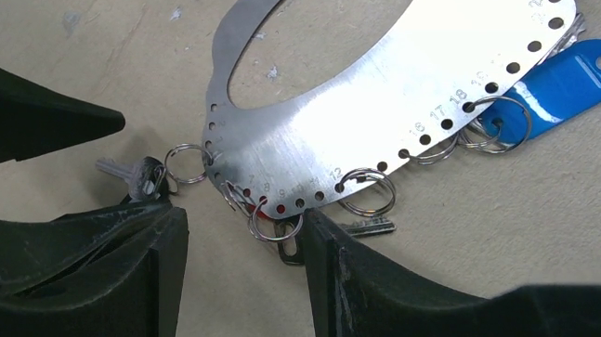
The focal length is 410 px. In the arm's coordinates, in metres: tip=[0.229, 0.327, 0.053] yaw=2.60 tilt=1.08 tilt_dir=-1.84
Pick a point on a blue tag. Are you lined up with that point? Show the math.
Blue tag: pixel (568, 84)
Where the gripper would land if lowered vertically: (283, 217)
Offset right in the picture ≈ 0.109 m
Offset up in the picture ≈ 0.047 m
Picture right, in the arm's axes = (cos(yaw), sin(yaw)) = (cos(2.60), sin(2.60)) = (-0.857, 0.516)
Picture up, in the arm's axes = (-sin(yaw), cos(yaw)) = (-0.516, -0.857)
Move = offset right · picture right + offset up · picture up = 0.109 · (-0.857, 0.516) + 0.047 · (-0.516, -0.857) = (-0.118, 0.016) m
Target = tip + move = (0.229, 0.327) + (-0.118, 0.016) = (0.111, 0.343) m
Distance to move = √((-0.118)² + 0.016²) = 0.119 m
Lined up (within 0.02 m)? 0.119 ≥ 0.02, so no
